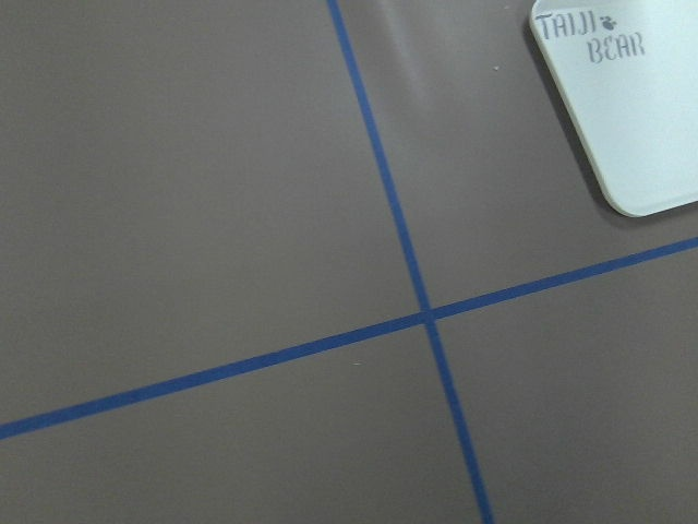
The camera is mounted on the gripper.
Can you tell how far point [538, 468] is from the camera?
=> 43.0 cm
How far does the camera sit from point [634, 502]?
=> 43.5 cm
Give me the depth of point [88, 60].
=> 47.2 cm
Tell me the distance from the viewpoint to point [53, 57].
=> 46.8 cm
Compare the depth of point [636, 201] and point [204, 240]; which is closer to the camera?
=> point [204, 240]
From the camera, how far is point [514, 236]?
=> 48.8 cm
Kindly provide the distance between point [634, 502] and point [204, 240].
=> 43.5 cm
What is the Euclidean distance between point [636, 201] and point [514, 236]?
=> 14.3 cm
